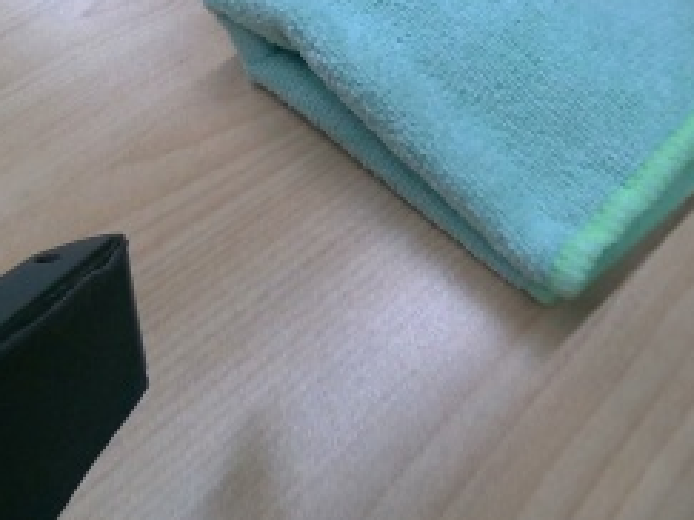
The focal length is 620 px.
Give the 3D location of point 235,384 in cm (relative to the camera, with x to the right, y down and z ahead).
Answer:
(-2.4, 2.7, 13.8)

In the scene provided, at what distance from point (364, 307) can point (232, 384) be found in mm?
34

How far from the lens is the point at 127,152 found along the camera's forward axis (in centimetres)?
17.0

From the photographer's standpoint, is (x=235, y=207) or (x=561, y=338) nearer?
(x=561, y=338)

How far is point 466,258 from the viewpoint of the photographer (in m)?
0.148

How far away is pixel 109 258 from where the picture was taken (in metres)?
0.082

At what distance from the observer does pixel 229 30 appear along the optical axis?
0.546 feet

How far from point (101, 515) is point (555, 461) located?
9.2cm

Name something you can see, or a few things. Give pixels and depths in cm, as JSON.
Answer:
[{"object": "cloth", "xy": [515, 75], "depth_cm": 14.3}]

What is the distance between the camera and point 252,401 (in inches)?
5.34

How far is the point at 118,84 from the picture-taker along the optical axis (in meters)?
0.181

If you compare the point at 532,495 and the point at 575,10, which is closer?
the point at 532,495

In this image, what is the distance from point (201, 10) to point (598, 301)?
14.4cm

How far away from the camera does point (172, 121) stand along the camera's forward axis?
0.173m

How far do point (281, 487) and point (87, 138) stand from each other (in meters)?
0.107

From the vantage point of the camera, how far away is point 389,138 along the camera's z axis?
144 mm

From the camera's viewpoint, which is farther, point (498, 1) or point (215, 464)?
point (498, 1)

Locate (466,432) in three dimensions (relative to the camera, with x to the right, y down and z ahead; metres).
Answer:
(0.025, 0.036, 0.129)
